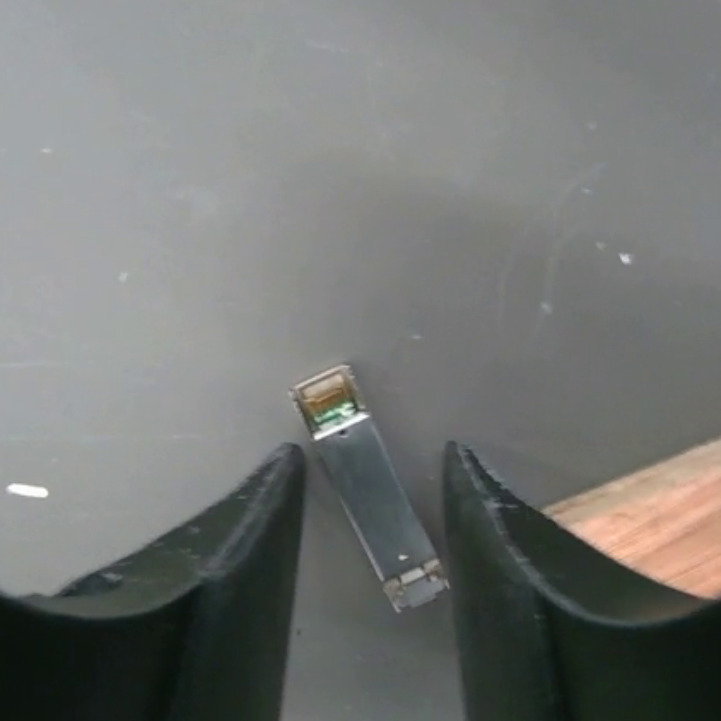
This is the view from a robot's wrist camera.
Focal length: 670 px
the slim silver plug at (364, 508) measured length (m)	0.06
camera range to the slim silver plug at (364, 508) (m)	0.15
